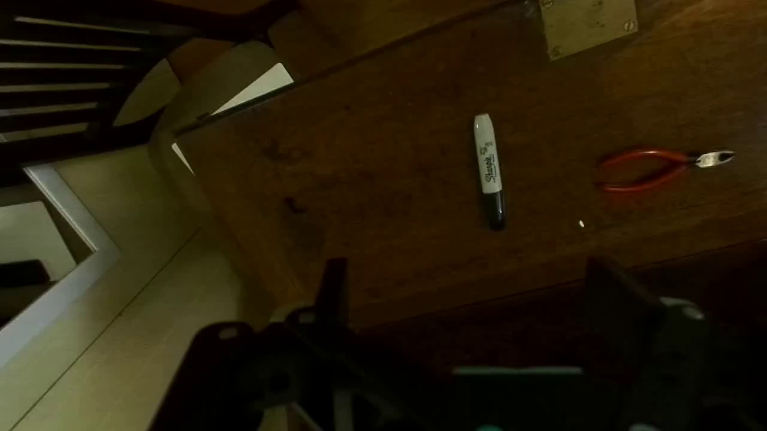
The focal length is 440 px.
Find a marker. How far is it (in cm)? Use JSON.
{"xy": [483, 124], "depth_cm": 45.7}
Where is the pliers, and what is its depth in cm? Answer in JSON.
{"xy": [683, 160], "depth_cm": 44.8}
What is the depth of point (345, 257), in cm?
57.2
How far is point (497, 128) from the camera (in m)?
0.465
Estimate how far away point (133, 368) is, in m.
0.691
